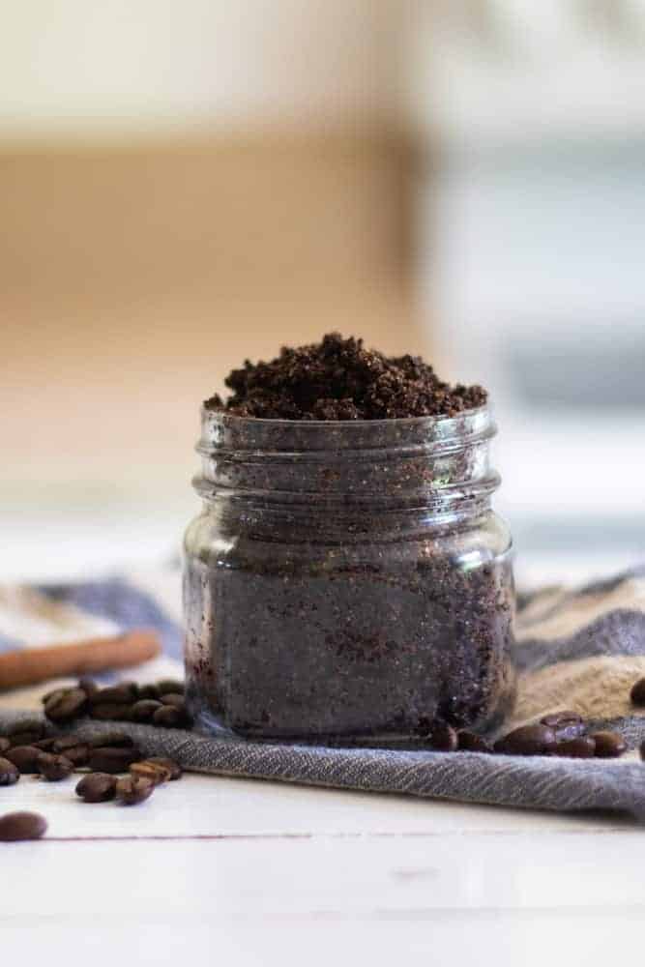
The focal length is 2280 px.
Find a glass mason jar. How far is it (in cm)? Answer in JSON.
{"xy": [349, 578], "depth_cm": 51.9}
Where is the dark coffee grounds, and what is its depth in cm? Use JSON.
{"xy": [342, 385], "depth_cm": 53.0}
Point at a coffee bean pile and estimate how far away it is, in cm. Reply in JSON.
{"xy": [120, 704], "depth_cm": 56.6}
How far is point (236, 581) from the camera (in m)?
0.530
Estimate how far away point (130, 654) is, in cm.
63.1
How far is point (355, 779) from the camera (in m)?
0.502
